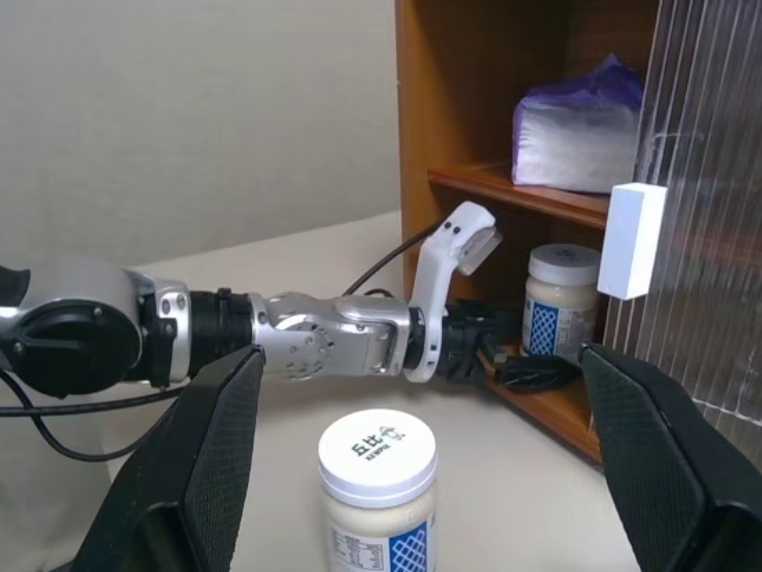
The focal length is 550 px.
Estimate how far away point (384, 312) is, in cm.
38.4
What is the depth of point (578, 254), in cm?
38.5
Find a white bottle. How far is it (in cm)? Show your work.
Pixel: (377, 453)
Endpoints: (324, 507), (434, 507)
Apparent size = 434 - 324 = 110 px
True size ≈ 5.2 cm
Distance from the camera = focal length · true size / apparent size = 550 · 5.2 / 110 = 26.0 cm
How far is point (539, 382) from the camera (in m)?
0.395
